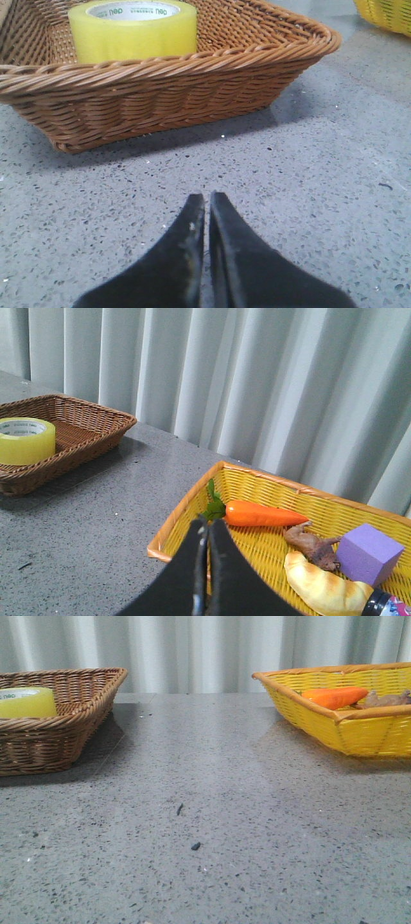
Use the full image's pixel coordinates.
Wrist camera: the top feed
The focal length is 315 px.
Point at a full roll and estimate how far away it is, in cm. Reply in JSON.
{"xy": [133, 28], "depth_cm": 23.5}
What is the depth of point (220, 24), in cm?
35.2
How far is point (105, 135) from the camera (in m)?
0.212
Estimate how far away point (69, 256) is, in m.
0.151
